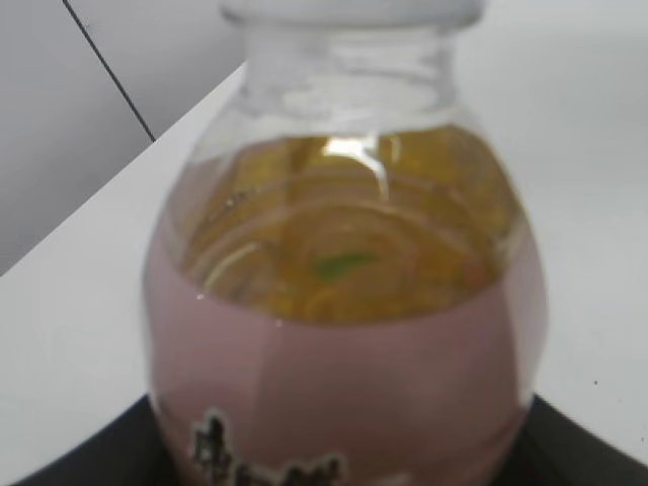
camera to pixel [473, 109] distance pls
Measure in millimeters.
391
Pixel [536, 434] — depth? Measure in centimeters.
7.8
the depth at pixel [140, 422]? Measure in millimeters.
83
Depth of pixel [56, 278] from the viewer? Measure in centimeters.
38.1
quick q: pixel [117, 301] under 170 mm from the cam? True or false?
false
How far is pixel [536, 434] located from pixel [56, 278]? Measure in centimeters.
38.4
